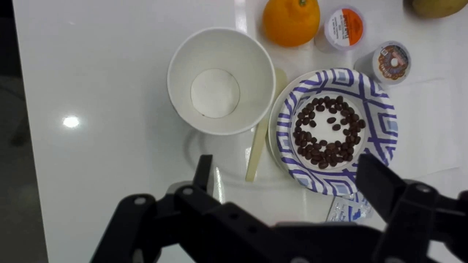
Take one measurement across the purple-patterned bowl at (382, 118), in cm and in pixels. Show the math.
True size ~ 15.0 cm
Edge pixels: (313, 191), (353, 69)
Size in pixels = sqrt((353 - 313)**2 + (191 - 69)**2) = 128 px
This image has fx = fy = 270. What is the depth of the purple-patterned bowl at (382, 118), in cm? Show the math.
Depth = focal length * true size / size in pixels = 270 * 15.0 / 128 = 31.6 cm
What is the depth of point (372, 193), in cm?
14.3
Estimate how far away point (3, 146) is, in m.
1.138
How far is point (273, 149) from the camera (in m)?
0.336
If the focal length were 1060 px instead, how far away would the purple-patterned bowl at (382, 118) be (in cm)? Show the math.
Depth = focal length * true size / size in pixels = 1060 * 15.0 / 128 = 124.2 cm
